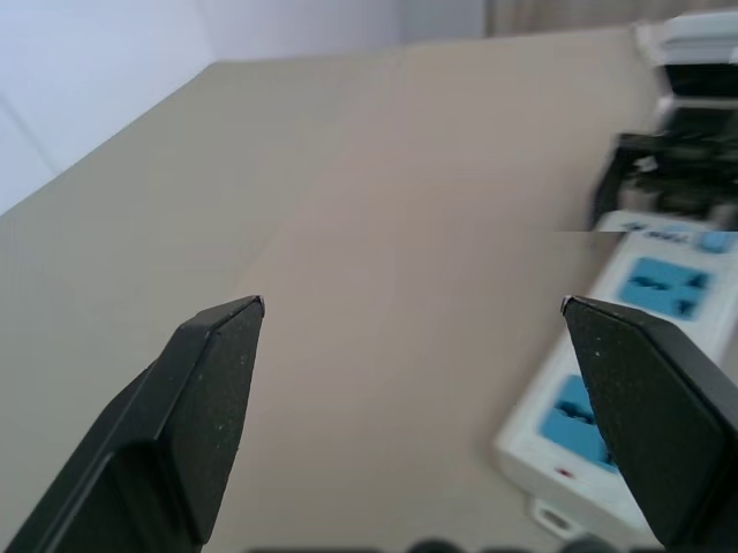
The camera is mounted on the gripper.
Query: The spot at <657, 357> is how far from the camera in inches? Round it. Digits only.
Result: 3
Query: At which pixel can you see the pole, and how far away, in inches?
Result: not in view
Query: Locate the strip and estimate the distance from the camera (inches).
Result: <616, 358>, 3 inches
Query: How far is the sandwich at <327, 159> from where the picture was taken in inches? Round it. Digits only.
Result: not found
